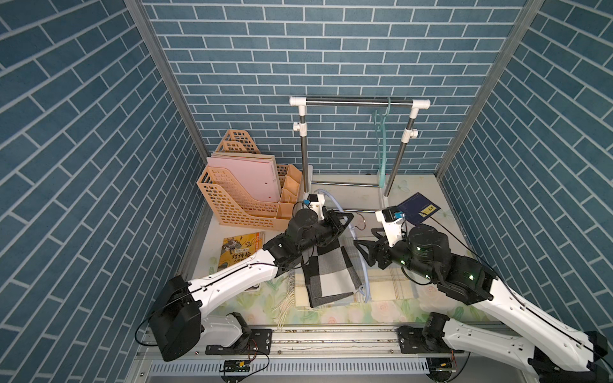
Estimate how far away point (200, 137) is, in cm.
107.8
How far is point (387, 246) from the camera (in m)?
0.557
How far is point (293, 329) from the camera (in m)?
0.785
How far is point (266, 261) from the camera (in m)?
0.533
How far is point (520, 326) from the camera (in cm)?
43.1
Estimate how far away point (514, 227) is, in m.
0.797
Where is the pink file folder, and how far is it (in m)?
(259, 180), 0.923 m
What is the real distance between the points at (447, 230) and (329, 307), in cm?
47.4
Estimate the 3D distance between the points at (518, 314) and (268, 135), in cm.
101.5
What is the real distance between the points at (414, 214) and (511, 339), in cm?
58.7
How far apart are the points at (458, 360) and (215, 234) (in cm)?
98.1
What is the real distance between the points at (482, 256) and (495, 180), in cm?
31.3
